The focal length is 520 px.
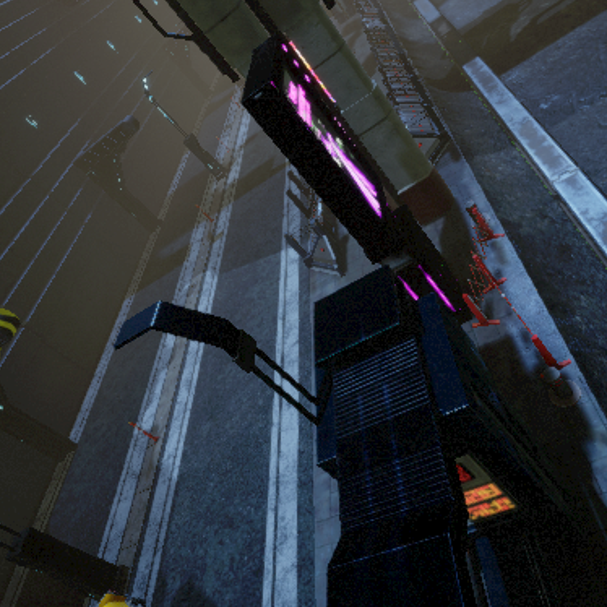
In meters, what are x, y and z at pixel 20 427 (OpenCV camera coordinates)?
(-8.36, 3.54, 15.71)

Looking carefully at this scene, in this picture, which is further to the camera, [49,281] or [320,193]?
[49,281]

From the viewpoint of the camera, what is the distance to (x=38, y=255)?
19.0m

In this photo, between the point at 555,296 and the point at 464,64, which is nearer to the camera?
the point at 555,296

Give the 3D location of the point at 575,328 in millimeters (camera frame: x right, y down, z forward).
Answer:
(4669, 361, 9226)

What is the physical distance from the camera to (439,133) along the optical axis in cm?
1405

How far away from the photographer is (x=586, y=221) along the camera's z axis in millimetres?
10259

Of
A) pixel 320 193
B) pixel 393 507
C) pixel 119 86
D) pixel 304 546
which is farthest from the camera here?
pixel 119 86

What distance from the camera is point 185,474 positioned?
1259 centimetres

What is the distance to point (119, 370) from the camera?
18.1 m

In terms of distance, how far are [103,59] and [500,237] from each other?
2741 cm

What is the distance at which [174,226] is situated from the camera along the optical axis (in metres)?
24.0

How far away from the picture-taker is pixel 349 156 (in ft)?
28.5

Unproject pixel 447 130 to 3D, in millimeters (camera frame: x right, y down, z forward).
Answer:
(4158, -5074, 14632)

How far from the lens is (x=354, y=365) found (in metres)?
6.13

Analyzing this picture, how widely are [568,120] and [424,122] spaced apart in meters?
3.78

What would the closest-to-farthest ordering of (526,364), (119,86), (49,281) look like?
(526,364) → (49,281) → (119,86)

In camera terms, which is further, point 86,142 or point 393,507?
point 86,142

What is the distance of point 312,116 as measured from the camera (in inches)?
308

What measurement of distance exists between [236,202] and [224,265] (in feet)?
13.8

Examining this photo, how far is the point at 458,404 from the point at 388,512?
1.16 meters

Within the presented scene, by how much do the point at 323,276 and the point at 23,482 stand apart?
10.6m

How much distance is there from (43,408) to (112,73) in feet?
68.8
